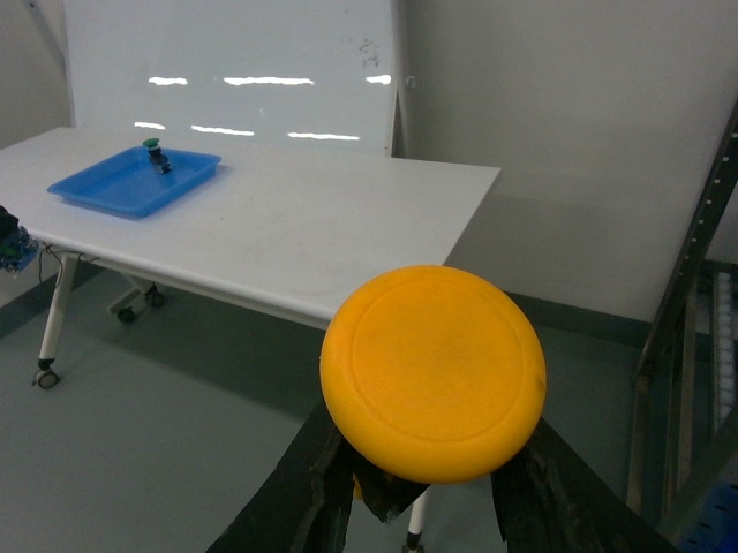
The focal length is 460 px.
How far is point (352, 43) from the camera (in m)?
0.99
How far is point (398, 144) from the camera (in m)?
1.00
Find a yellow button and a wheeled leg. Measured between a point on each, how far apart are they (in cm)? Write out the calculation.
Yellow button: at (434, 365), depth ~ 7.3 cm
Wheeled leg: at (47, 379), depth ~ 157.9 cm
Gap across the image ~ 118.3 cm
Depth gap = 157.9 - 7.3 = 150.6 cm
Total distance = sqrt(gap across the image**2 + depth gap**2) = sqrt(118.3**2 + 150.6**2) = 191.5 cm
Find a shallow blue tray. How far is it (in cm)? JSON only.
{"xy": [127, 187], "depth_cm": 105.5}
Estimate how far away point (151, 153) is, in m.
1.05
